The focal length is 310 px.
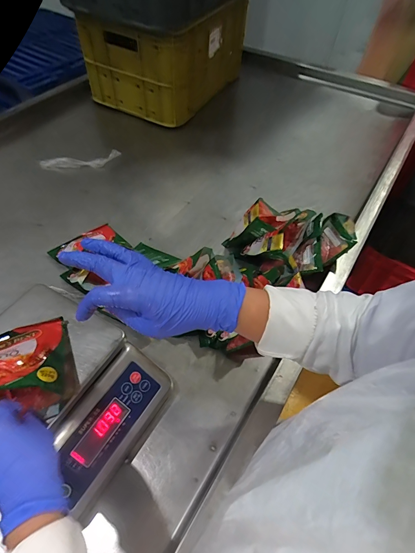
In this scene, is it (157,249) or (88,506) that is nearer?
(88,506)

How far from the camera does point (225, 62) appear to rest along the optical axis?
1129 mm

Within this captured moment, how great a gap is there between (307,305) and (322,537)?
221 millimetres

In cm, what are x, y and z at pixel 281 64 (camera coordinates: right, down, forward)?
(29.4, -84.0, 129.4)

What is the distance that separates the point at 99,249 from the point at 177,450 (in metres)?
0.309

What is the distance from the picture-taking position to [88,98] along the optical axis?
1.169 metres

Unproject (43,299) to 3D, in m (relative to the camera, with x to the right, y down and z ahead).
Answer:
(-0.259, 0.037, 0.490)

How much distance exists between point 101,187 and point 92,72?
0.484m

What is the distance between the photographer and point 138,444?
441 mm

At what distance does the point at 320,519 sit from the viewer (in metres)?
0.137

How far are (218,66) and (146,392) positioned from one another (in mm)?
1110

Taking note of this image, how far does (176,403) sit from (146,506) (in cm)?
13.8

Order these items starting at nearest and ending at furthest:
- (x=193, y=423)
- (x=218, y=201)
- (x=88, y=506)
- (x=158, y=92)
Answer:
(x=88, y=506) < (x=193, y=423) < (x=218, y=201) < (x=158, y=92)

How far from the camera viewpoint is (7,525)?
9.78 inches

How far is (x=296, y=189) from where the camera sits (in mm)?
859

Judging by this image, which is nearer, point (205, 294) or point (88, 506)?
point (205, 294)

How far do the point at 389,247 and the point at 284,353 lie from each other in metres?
1.084

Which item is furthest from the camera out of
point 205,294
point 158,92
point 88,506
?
point 158,92

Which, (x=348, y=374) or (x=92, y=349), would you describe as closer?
(x=348, y=374)

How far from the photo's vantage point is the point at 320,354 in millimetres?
329

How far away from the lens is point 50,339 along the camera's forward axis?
0.411 meters

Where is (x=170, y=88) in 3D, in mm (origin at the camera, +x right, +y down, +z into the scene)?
(-109, -548, 943)

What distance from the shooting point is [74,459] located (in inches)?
15.18
